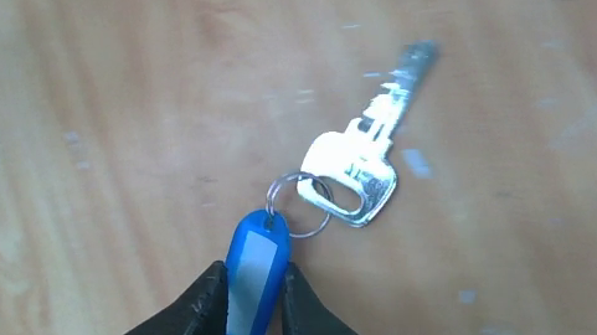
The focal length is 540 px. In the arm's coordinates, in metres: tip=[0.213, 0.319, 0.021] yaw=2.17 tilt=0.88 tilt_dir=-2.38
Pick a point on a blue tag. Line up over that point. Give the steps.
Blue tag: pixel (258, 251)
Where the gripper would land: (253, 275)
Gap right in the image ≈ 0.003 m
Gap up in the image ≈ 0.008 m
Image right, in the arm's axes = (cos(yaw), sin(yaw)) = (cos(2.17), sin(2.17)) = (-0.564, 0.826)
Image up, in the arm's axes = (-sin(yaw), cos(yaw)) = (-0.826, -0.564)
Move = gap right · image right + gap up · image up = 0.003 · (-0.564, 0.826) + 0.008 · (-0.826, -0.564) = (-0.008, -0.002) m
New position = tip + move = (0.213, 0.319) + (-0.008, -0.002) = (0.205, 0.317) m
Distance to move = √((-0.008)² + (-0.002)²) = 0.008 m
Lined up to begin with (within 0.02 m)? 0.008 < 0.02, so yes
